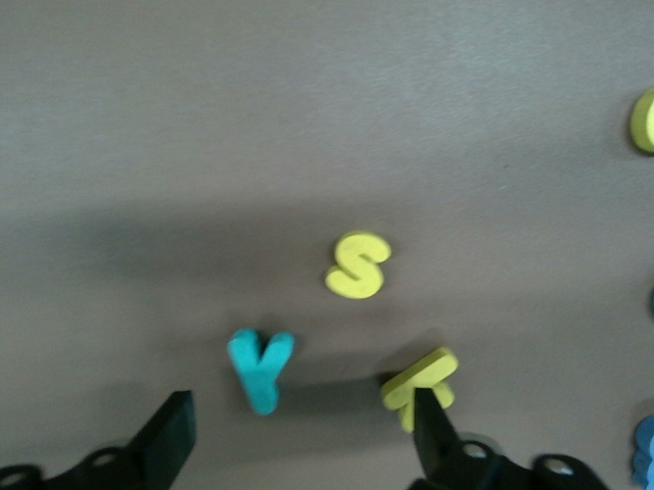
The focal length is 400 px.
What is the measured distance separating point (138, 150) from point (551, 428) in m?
0.203

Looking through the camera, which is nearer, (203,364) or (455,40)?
(455,40)

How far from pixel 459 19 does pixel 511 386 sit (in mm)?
144

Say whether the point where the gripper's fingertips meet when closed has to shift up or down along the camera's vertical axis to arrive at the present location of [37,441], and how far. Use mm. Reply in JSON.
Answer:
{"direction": "down", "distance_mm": 18}

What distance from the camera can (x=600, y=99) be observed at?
14.1 centimetres

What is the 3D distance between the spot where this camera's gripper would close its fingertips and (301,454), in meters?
0.028

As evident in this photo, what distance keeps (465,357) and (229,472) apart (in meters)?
0.113

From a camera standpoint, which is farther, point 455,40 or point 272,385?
point 272,385

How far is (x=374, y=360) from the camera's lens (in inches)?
6.38

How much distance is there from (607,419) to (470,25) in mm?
173

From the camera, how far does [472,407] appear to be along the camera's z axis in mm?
169

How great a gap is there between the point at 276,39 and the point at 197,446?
0.164 metres

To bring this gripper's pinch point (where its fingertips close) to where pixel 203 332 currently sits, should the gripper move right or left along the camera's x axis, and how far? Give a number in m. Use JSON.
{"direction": "left", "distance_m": 0.040}

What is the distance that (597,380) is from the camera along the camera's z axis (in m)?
0.168

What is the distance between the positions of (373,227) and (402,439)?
0.095m

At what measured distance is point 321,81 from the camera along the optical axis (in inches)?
5.39

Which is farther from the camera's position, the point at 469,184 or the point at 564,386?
the point at 564,386

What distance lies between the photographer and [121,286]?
0.151 meters

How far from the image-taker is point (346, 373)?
0.163 m

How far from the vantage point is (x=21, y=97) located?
0.135 metres

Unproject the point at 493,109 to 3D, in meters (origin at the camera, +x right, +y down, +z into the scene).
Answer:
(0.058, -0.050, 0.141)

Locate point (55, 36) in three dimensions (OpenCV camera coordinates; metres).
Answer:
(-0.091, -0.071, 0.131)

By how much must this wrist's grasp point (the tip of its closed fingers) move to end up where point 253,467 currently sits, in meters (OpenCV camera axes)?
(-0.023, 0.033, 0.008)

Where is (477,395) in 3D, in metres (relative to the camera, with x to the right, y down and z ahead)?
(0.063, 0.062, 0.167)

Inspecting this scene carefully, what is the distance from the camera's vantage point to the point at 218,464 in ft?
0.561
